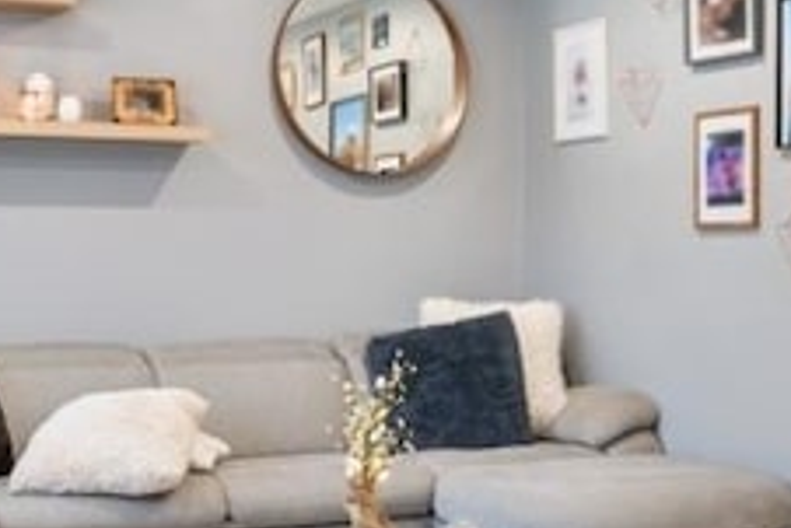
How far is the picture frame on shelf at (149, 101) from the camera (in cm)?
494.1
